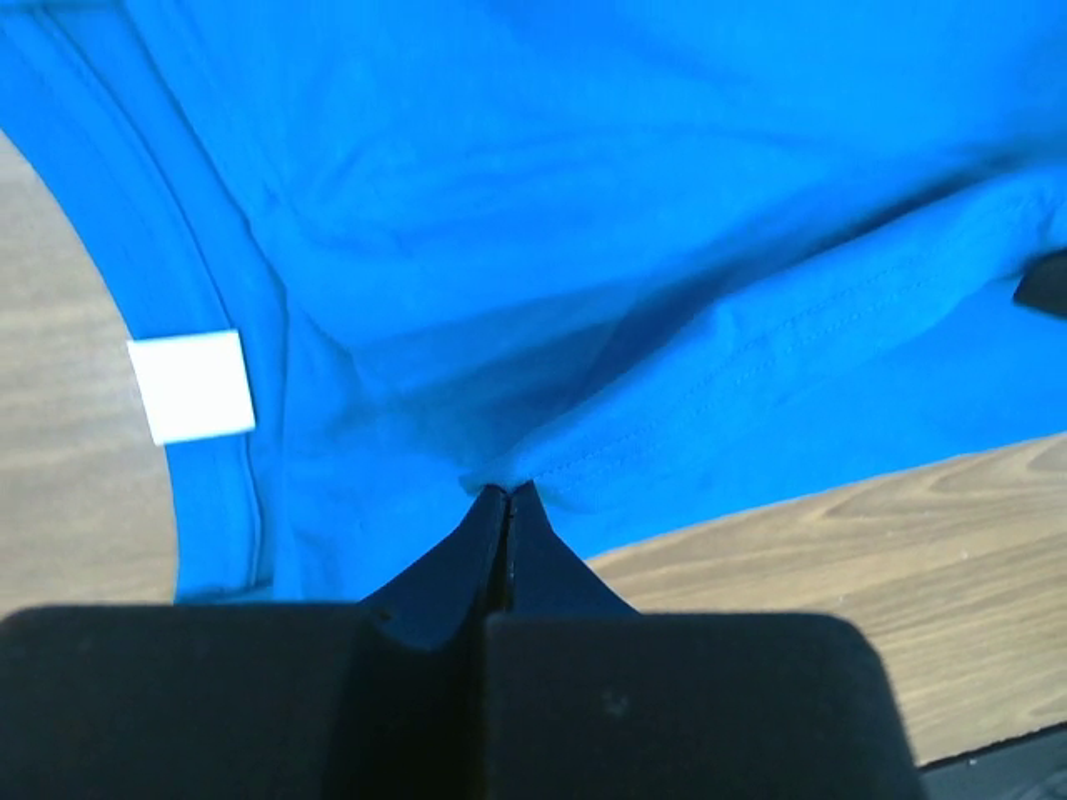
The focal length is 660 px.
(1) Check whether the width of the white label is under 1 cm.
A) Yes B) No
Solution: B) No
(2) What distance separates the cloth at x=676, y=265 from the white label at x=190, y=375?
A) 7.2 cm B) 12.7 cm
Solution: B) 12.7 cm
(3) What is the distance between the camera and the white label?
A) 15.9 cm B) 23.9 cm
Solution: A) 15.9 cm
